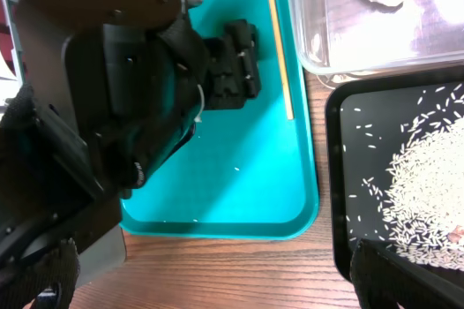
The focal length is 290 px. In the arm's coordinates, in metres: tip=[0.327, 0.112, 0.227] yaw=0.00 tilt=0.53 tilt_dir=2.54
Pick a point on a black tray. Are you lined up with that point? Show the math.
Black tray: at (391, 109)
Spot straight below the gripper: (308, 156)
Gap right in the picture ~ 0.070 m
Gap up in the picture ~ 0.047 m
Picture right, in the arm's axes = (cos(yaw), sin(yaw)) = (cos(0.00), sin(0.00)) = (1.000, 0.000)
Picture up, in the arm's axes = (-sin(yaw), cos(yaw)) = (0.000, 1.000)
Move = gap right * picture right + gap up * picture up = 0.070 * (1.000, 0.000) + 0.047 * (0.000, 1.000) = (0.070, 0.047) m
New position = tip + move = (0.327, 0.112) + (0.070, 0.047) = (0.397, 0.159) m
Length of the move = sqrt(0.070**2 + 0.047**2) = 0.084 m
Lined up (within 0.02 m)? 0.084 >= 0.02, so no
